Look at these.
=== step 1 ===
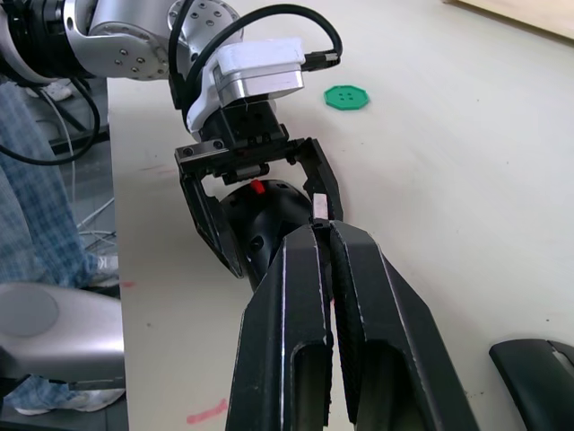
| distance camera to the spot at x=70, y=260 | 0.994 m |
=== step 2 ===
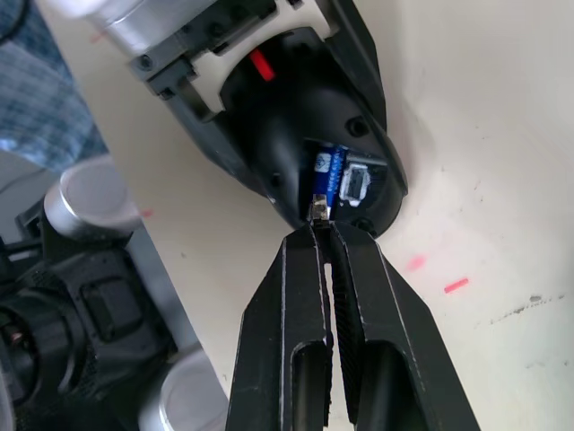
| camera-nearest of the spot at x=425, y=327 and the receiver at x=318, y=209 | The spot at x=425, y=327 |
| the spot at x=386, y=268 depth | 0.072 m |
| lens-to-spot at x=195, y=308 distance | 0.200 m |
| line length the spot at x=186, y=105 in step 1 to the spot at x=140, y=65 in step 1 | 0.067 m |
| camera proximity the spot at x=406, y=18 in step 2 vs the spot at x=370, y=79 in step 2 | The spot at x=370, y=79 in step 2 |
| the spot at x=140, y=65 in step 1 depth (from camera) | 0.269 m |
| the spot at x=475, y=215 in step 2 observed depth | 0.160 m |
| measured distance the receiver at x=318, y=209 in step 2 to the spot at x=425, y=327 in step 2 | 0.081 m |
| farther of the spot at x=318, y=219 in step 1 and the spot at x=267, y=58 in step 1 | The spot at x=267, y=58 in step 1 |
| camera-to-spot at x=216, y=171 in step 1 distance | 0.234 m |
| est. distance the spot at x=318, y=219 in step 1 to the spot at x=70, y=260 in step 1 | 1.105 m |
